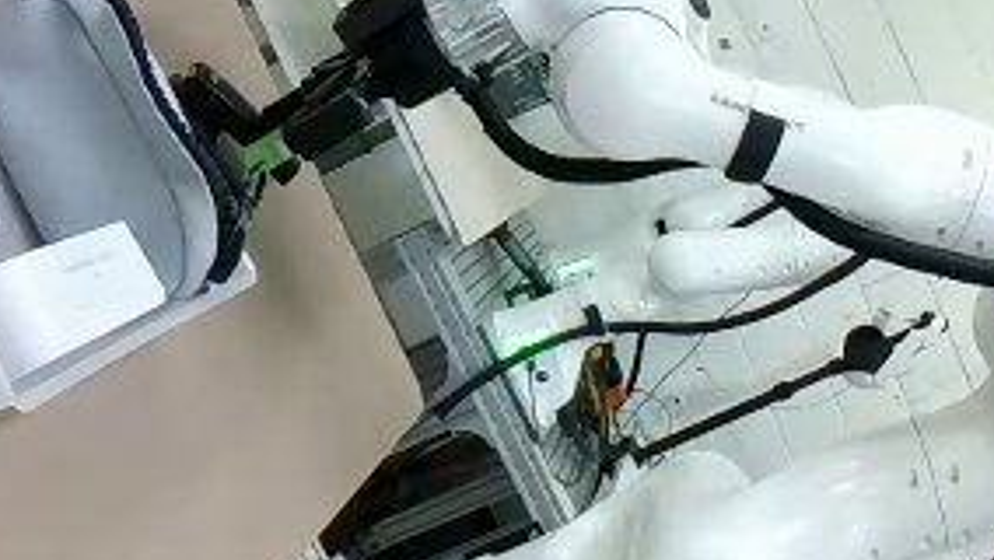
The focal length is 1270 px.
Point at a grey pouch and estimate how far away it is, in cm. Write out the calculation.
Pixel: (85, 124)
Endpoints: (22, 0), (181, 296)
Apparent span = sqrt((181 - 22)^2 + (296 - 0)^2) = 336 px
True span: about 18.4 cm
Distance from the camera = focal length * true span / apparent span = 1270 * 18.4 / 336 = 69.5 cm
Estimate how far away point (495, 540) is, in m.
2.155
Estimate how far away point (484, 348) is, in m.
2.029
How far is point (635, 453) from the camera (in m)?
2.430
